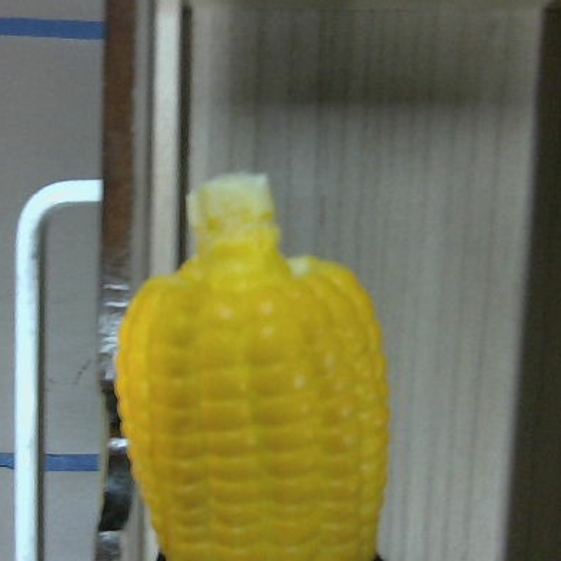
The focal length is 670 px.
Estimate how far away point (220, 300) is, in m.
0.112
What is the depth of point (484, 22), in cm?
27.4
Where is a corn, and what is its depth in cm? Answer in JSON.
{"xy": [251, 380], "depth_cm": 11.0}
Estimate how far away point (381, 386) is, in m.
0.123
